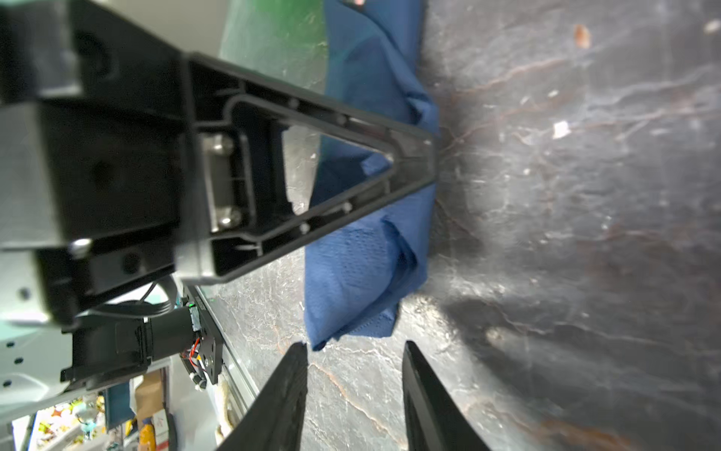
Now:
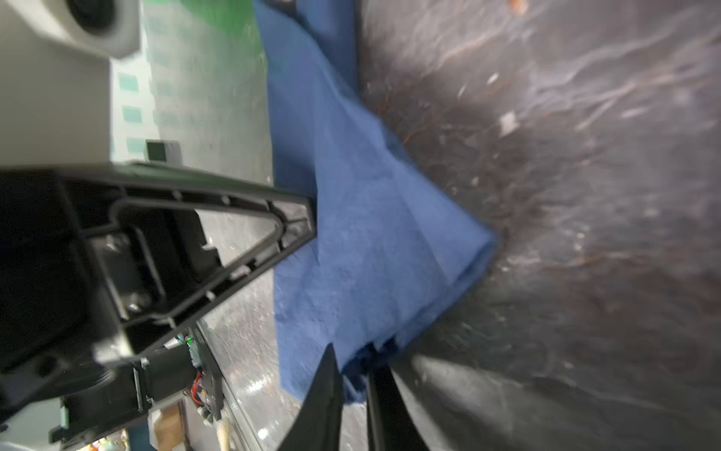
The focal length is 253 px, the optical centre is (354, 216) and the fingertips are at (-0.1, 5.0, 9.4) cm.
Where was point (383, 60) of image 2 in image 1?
[455, 65]
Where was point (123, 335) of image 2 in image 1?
[209, 250]
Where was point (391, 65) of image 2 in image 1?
[461, 70]
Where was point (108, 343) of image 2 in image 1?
[192, 256]
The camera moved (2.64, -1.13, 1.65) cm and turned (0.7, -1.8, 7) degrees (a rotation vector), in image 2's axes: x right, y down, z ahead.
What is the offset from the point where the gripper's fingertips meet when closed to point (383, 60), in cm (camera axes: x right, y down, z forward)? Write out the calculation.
Same point in image 1: (455, 65)
Lens distortion: small
With the camera's turn undone = (455, 65) rotated by (-0.7, 1.8, -7) degrees = (444, 56)
Disparity in x = 444 − 383 = 61 px
Pixels from centre = 444 − 354 = 90 px
Depth = (focal length × move right − pixels from centre × move ahead) / disparity = (253 × 2.64 − 90 × 1.65) / 61 = (667.92 − 148.5) / 61 = 519.42 / 61 = 8.5 cm
Right of the camera ≈ 1.0 cm
Down from the camera ≈ -4.9 cm
From the fingertips = (right, down, depth) − fingertips = (1.0, -4.9, 8.5) − (-0.1, 5.0, 9.4) = (1.1, -9.9, -0.9) cm
Between the fingers? no
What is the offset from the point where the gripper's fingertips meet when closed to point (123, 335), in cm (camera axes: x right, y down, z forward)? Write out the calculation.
Same point in image 1: (209, 250)
Lens distortion: small
With the camera's turn undone = (209, 250) rotated by (-0.7, 1.8, -7) degrees = (224, 269)
Disparity in x = 224 − 123 = 101 px
Pixels from centre = 224 − 354 = -130 px
Depth = (focal length × move right − pixels from centre × move ahead) / disparity = (253 × 2.64 − (-130) × 1.65) / 101 = (667.92 − (-214.5)) / 101 = 882.42 / 101 = 8.7 cm
Right of the camera ≈ -8.0 cm
Down from the camera ≈ 3.9 cm
From the fingertips = (right, down, depth) − fingertips = (-8.0, 3.9, 8.7) − (-0.1, 5.0, 9.4) = (-7.9, -1.1, -0.7) cm
Between the fingers? no
